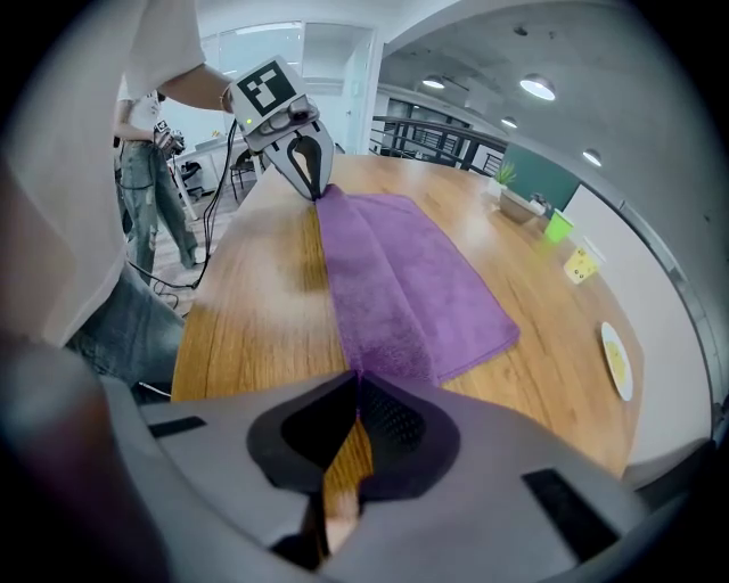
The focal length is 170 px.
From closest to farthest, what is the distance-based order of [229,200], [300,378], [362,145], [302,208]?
[300,378] < [302,208] < [229,200] < [362,145]

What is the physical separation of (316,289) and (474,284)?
173 mm

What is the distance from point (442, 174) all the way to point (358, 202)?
41.6 centimetres

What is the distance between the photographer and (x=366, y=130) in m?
2.075

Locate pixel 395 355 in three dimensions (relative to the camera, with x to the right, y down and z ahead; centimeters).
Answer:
(2.5, 5.2, 12.5)

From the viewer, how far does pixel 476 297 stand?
16.5 centimetres

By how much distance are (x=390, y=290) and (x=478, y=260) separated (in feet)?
0.497

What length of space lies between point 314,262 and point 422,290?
11.3 centimetres

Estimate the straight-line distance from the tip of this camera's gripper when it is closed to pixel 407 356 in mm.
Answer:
45

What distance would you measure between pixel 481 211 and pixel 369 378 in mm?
422

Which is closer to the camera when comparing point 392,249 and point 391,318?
point 391,318

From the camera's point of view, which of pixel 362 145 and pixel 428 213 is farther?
pixel 362 145

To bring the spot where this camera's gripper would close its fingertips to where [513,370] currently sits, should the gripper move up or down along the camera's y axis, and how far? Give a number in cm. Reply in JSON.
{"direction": "down", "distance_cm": 2.3}

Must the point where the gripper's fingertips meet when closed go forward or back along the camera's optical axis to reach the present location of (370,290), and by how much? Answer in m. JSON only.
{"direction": "forward", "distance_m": 0.045}

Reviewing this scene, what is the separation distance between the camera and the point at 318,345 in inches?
4.83

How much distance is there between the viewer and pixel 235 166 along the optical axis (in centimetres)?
149.3

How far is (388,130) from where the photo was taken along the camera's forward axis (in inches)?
130.89

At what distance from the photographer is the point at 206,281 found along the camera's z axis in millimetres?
146

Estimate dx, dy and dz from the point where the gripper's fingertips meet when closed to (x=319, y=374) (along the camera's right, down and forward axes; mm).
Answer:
(-23, 7, 3)

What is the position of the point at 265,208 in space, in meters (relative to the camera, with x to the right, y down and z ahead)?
(-0.156, -0.127, 0.240)

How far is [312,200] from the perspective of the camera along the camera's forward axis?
0.244 m

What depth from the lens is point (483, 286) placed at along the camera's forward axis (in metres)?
0.177

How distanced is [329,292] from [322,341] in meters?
0.047

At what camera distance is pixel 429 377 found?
0.119 m

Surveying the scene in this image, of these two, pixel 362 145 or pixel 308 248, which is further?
pixel 362 145

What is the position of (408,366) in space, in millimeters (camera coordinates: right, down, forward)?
(34, 59, 121)

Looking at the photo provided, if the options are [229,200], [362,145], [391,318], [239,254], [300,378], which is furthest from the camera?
[362,145]
